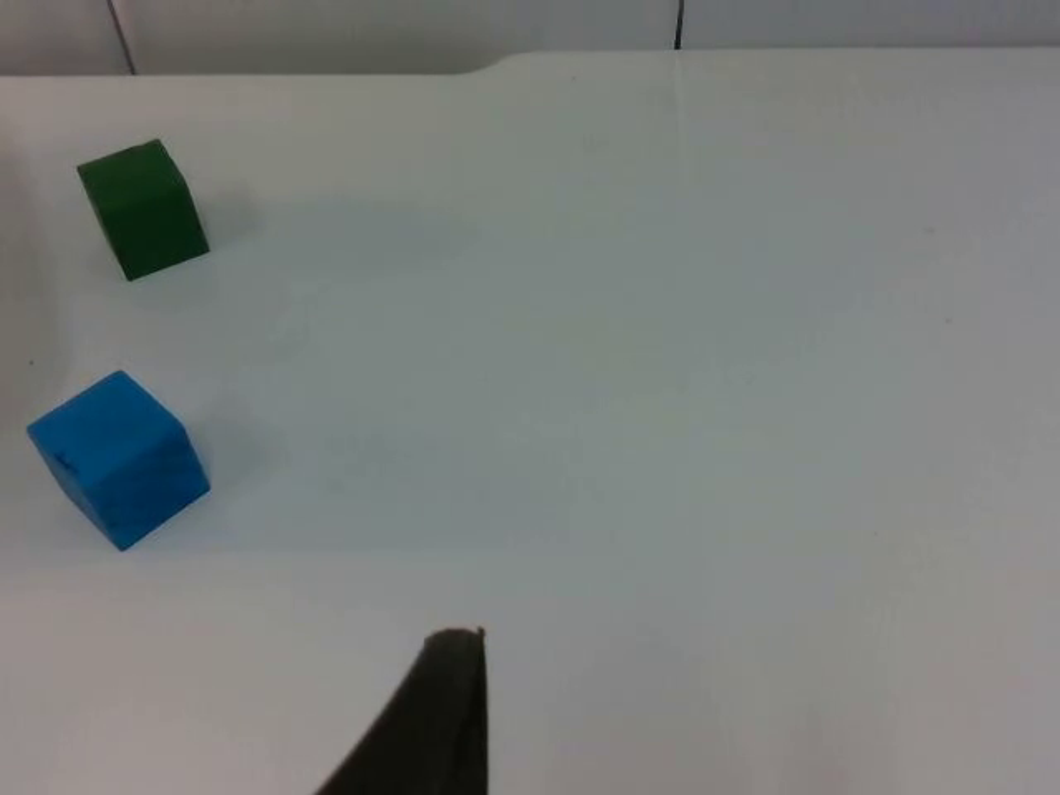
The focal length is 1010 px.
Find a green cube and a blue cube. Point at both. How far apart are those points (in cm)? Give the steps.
Green cube: at (138, 191), depth: about 54.8 cm
Blue cube: at (120, 454), depth: about 43.6 cm
Offset across the image: about 14.3 cm
Depth offset = 54.8 - 43.6 = 11.2 cm
Straight-line distance = sqrt(offset across the image^2 + depth offset^2) = sqrt(14.3^2 + 11.2^2) = 18.2 cm
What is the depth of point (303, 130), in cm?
67.0
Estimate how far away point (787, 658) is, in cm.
42.0
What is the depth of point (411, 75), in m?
0.751
